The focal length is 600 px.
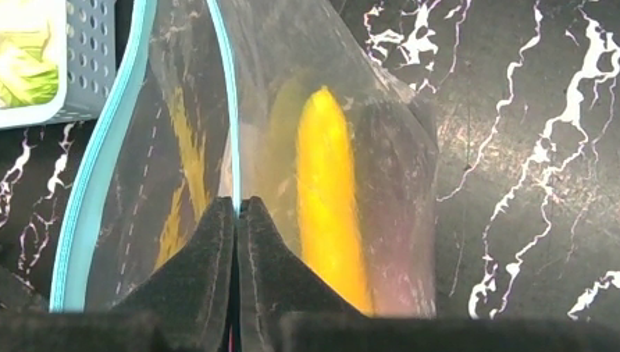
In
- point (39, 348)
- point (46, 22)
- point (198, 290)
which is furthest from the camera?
point (46, 22)

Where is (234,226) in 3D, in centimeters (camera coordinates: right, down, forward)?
(-1.6, 1.0, 12.3)

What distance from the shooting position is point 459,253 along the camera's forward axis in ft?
1.238

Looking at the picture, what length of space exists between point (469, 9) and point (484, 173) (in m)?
0.103

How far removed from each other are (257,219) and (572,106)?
29.8 cm

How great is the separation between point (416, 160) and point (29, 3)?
0.261 metres

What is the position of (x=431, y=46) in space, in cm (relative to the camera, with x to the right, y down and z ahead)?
(7.6, -8.2, 38.6)

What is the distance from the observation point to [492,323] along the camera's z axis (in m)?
0.036

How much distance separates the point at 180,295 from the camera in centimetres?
8.6

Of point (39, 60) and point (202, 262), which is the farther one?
point (39, 60)

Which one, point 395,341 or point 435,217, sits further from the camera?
point 435,217

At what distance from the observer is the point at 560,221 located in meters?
0.368

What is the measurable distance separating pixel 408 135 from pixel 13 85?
257 mm

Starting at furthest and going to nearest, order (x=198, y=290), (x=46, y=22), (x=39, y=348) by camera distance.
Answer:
(x=46, y=22), (x=198, y=290), (x=39, y=348)

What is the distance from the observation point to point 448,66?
384mm

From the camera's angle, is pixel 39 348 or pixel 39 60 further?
pixel 39 60

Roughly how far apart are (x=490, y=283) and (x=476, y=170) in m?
0.067

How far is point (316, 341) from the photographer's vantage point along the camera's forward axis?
3.5cm

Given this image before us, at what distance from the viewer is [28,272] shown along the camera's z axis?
432 millimetres

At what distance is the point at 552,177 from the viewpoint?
0.370 meters

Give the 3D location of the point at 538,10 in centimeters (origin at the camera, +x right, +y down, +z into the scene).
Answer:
(13.8, -10.1, 37.5)

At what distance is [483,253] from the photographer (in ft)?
1.230
